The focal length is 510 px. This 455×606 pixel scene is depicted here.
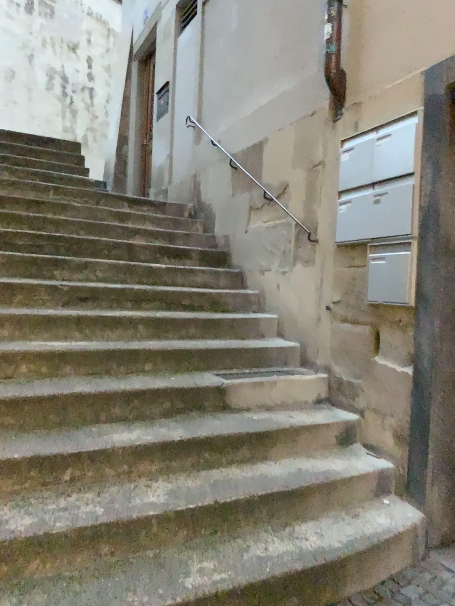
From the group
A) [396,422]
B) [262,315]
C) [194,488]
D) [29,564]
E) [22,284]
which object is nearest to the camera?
[29,564]

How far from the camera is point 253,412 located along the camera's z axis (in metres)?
2.74

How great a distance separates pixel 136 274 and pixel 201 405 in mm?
1399

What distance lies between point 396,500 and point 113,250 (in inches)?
104

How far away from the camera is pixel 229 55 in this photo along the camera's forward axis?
182 inches

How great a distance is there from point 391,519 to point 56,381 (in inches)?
65.8

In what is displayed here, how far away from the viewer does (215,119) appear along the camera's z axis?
191 inches

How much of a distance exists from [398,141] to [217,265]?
1.99 meters

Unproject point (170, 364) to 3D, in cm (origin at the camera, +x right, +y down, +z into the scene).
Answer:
(-32, 35, 284)

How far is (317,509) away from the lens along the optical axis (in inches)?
89.2

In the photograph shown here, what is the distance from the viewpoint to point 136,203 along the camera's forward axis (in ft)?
16.3

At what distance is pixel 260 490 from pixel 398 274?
1253mm

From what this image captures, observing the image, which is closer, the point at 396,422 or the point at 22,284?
the point at 396,422

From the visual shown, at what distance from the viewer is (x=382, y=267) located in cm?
267

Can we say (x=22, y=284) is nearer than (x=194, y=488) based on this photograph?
No

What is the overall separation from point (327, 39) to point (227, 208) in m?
1.66

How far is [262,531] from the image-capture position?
209 centimetres

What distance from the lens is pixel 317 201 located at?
3253 mm

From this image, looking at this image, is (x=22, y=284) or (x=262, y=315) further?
(x=262, y=315)

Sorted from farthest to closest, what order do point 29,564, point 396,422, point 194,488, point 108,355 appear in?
1. point 108,355
2. point 396,422
3. point 194,488
4. point 29,564

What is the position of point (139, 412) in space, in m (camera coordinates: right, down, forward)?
(-0.43, 0.53, 2.46)

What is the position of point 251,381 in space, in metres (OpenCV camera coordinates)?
(0.13, 0.43, 2.82)

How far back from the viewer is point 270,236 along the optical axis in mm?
3800
